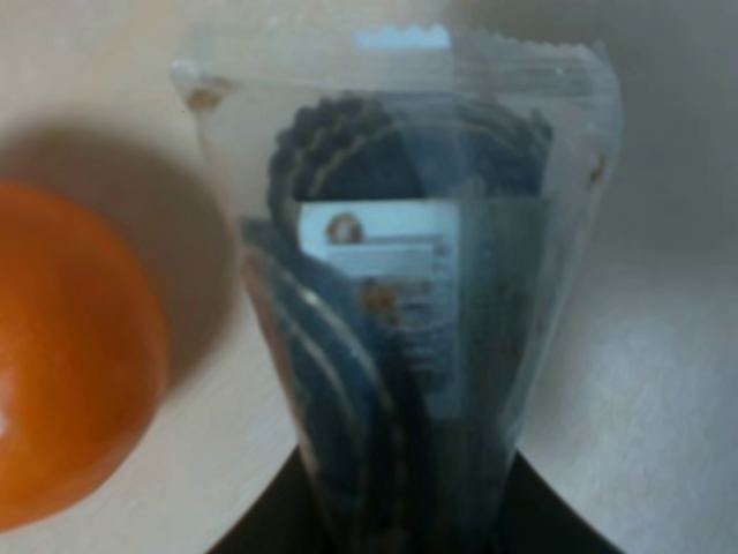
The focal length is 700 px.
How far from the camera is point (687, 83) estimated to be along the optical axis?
164mm

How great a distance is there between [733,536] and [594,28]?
0.127 metres

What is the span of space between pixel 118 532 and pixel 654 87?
0.158 m

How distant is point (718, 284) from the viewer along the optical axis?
0.556ft

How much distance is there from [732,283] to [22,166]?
16.4 cm

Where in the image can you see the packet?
[404, 254]

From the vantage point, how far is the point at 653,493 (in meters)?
0.170

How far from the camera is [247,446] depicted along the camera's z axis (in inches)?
6.29

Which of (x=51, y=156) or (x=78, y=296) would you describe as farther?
(x=51, y=156)

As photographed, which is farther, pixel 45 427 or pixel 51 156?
pixel 51 156

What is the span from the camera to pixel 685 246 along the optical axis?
0.168 metres

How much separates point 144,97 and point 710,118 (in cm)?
12.9

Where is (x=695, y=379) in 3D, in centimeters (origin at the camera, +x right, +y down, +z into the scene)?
(7.9, 2.6, 17.0)

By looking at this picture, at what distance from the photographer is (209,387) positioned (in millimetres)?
158

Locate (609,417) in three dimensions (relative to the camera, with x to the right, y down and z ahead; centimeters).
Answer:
(5.8, 3.4, 16.9)

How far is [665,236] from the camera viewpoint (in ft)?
0.550

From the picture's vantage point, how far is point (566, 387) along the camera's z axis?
0.168m
